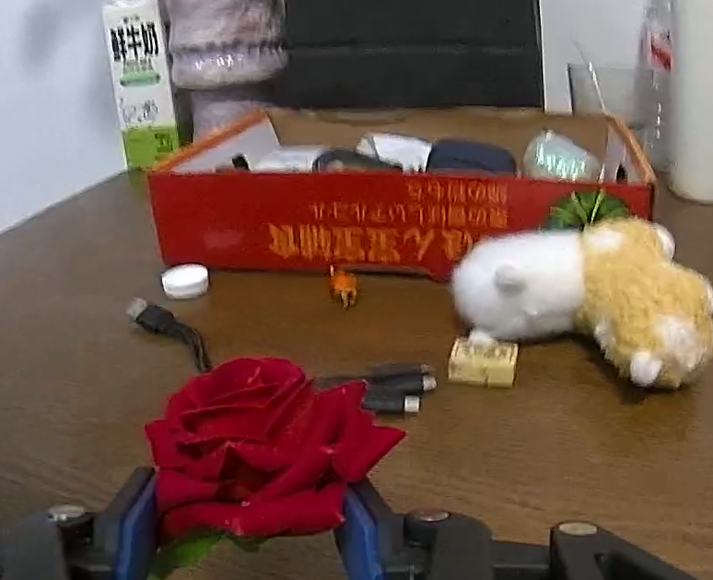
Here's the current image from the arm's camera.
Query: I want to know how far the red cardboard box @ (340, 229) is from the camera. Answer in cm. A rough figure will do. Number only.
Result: 42
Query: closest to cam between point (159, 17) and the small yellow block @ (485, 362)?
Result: small yellow block @ (485, 362)
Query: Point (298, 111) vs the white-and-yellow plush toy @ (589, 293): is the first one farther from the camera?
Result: Yes.
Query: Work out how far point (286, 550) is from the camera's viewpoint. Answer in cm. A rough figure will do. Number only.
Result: 23
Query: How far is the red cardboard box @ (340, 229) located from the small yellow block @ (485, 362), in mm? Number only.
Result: 149
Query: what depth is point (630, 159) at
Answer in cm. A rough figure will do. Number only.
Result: 45
